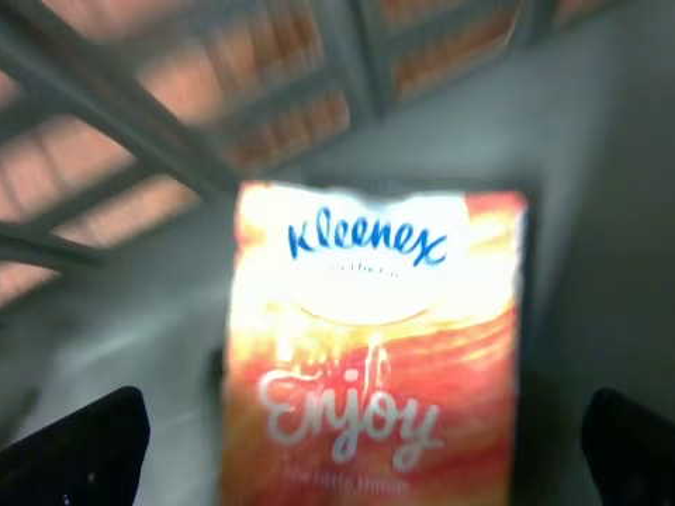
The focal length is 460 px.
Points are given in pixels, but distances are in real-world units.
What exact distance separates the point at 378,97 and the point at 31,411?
0.118m

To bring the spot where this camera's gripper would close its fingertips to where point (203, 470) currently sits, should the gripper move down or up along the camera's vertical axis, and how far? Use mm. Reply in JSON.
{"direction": "down", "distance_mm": 20}

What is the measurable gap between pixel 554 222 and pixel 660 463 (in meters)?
0.055

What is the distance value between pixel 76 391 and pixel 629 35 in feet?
0.533

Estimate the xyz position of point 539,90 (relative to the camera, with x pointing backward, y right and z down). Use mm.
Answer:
(-106, 48, -39)

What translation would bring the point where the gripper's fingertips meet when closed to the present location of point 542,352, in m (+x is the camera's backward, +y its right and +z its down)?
(-0.008, 0.044, -0.011)

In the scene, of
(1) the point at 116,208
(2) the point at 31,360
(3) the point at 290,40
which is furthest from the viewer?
(2) the point at 31,360

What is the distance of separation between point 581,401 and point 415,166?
0.067m

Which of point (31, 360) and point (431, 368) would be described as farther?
point (31, 360)

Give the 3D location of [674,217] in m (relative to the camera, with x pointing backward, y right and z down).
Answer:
(-0.102, 0.078, -0.008)

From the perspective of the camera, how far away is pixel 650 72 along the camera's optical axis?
0.105 m

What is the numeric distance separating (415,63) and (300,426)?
0.071 metres

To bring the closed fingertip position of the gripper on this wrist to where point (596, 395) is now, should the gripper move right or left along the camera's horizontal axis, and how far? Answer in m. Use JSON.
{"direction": "right", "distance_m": 0.047}

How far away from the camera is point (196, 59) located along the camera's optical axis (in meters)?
0.067

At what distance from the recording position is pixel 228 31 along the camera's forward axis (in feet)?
0.209

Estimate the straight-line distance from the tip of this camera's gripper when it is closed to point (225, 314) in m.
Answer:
0.042

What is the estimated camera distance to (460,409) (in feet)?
0.256

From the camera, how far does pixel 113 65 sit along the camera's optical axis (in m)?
0.062

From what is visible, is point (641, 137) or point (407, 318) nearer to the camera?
point (407, 318)

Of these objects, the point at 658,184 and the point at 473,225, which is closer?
the point at 473,225

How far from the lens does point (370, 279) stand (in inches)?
3.21

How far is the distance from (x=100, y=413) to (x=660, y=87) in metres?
0.142

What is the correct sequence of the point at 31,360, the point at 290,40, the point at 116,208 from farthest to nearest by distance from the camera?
1. the point at 31,360
2. the point at 116,208
3. the point at 290,40

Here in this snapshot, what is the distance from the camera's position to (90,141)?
7.4 cm

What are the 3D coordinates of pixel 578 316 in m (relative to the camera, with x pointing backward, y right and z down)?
(-0.103, 0.056, 0.015)

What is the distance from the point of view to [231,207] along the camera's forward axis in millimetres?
109

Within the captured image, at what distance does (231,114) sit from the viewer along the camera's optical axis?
8.1 centimetres
